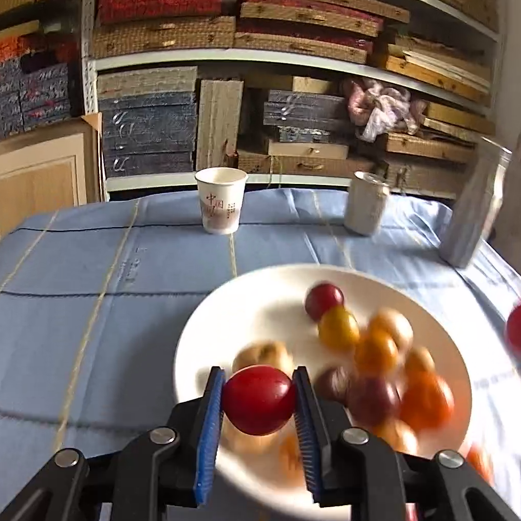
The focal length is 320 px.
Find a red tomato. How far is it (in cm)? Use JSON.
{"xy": [257, 397], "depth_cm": 10.3}
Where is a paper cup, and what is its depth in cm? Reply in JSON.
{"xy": [220, 186], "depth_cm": 39.6}
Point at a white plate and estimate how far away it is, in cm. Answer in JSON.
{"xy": [260, 304], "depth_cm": 31.4}
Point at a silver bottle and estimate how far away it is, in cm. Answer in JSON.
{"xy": [477, 205], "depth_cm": 37.3}
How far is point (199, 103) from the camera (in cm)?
105.7
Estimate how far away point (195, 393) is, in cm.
21.9
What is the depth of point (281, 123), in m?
1.124
